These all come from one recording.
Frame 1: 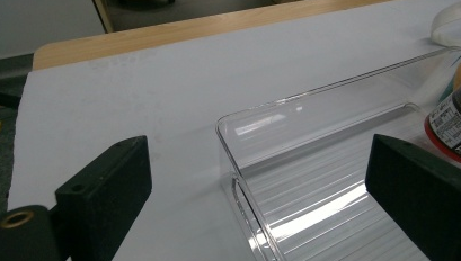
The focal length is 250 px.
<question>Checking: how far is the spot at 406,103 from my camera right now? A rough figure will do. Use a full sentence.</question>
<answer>The camera sees the spot at 406,103 at a depth of 290 mm.</answer>
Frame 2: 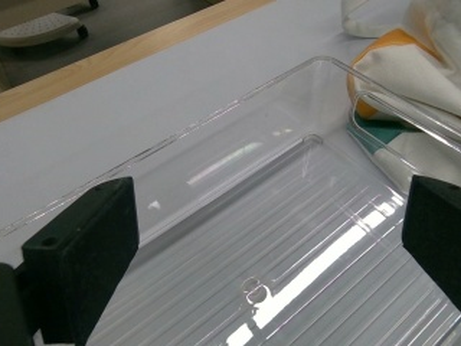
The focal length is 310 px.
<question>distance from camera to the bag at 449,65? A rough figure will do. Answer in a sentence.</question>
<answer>The camera's distance to the bag at 449,65 comes out to 225 mm.</answer>
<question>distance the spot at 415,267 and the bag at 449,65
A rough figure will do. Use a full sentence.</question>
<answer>The distance of the spot at 415,267 from the bag at 449,65 is about 149 mm.</answer>
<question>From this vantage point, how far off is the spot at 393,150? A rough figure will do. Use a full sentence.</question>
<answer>Looking through the camera, the spot at 393,150 is about 233 mm away.</answer>
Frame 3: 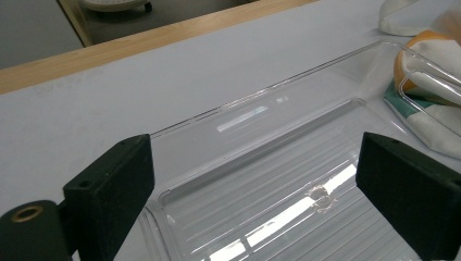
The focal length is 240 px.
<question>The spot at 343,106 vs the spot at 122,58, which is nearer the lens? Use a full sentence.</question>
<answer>Of the spot at 343,106 and the spot at 122,58, the camera is closer to the spot at 343,106.</answer>
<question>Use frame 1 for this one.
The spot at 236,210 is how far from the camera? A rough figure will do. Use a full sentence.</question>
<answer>Relative to the camera, the spot at 236,210 sits at a depth of 205 mm.</answer>
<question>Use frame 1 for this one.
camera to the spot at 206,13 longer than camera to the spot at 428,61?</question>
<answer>yep</answer>
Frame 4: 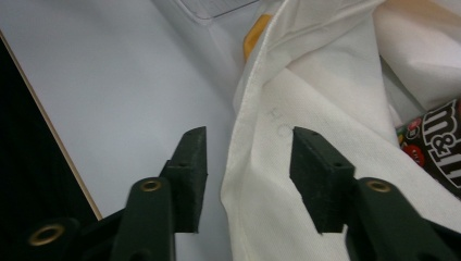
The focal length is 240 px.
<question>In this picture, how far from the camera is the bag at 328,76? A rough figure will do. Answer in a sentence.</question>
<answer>The camera's distance to the bag at 328,76 comes out to 161 mm.</answer>
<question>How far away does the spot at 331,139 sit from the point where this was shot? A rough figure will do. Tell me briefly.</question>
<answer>The spot at 331,139 is at a depth of 137 mm.</answer>
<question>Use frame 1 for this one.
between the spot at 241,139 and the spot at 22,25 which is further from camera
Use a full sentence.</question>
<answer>Of the spot at 241,139 and the spot at 22,25, the camera is farther from the spot at 22,25.</answer>
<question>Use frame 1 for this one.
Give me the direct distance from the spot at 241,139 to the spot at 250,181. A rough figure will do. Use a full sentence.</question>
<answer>As the crow flies, the spot at 241,139 to the spot at 250,181 is 48 mm.</answer>
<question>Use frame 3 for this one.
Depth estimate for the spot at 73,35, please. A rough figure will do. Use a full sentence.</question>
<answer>The distance between the lens and the spot at 73,35 is 1164 mm.</answer>
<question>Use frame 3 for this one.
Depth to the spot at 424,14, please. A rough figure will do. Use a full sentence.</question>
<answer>By my estimate, the spot at 424,14 is 399 mm from the camera.</answer>
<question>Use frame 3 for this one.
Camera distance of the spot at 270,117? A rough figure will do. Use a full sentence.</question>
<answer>The range from the camera to the spot at 270,117 is 266 mm.</answer>
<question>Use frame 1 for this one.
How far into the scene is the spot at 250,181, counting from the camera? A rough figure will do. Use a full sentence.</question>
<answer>The estimated depth of the spot at 250,181 from the camera is 222 mm.</answer>
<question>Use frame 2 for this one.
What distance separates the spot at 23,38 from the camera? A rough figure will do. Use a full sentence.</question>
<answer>The spot at 23,38 appears at a camera distance of 1511 mm.</answer>
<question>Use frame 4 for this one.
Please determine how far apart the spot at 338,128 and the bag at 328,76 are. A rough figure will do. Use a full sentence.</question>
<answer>The real-world distance between the spot at 338,128 and the bag at 328,76 is approximately 42 mm.</answer>
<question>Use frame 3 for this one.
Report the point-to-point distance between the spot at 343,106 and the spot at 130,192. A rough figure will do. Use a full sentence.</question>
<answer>From the spot at 343,106 to the spot at 130,192 it is 260 mm.</answer>
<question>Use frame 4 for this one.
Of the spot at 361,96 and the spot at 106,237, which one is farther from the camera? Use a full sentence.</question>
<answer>Between the spot at 106,237 and the spot at 361,96, the more distant from the lens is the spot at 361,96.</answer>
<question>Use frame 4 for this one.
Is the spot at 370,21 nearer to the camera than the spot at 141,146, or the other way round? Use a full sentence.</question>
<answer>Of the spot at 141,146 and the spot at 370,21, the shallower in depth is the spot at 141,146.</answer>
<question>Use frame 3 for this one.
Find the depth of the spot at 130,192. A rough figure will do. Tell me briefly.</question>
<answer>The spot at 130,192 is at a depth of 76 mm.</answer>
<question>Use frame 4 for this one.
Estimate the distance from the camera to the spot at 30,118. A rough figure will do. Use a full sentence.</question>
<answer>By my estimate, the spot at 30,118 is 144 mm from the camera.</answer>
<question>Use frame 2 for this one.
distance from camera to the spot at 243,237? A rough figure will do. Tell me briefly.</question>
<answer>The spot at 243,237 sits 221 mm from the camera.</answer>
